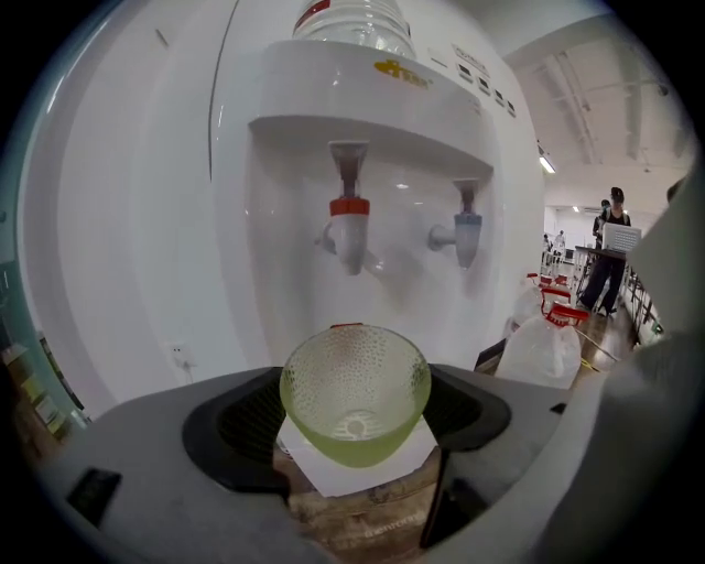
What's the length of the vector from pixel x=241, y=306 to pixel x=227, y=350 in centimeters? 8.3 centimeters
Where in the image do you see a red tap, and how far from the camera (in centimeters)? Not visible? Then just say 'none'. x=349, y=226, 9.5 centimeters
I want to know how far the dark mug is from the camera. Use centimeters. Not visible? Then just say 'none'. none
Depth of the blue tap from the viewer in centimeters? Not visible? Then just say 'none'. 12.5 centimeters
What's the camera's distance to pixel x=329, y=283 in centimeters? 15.2 centimeters
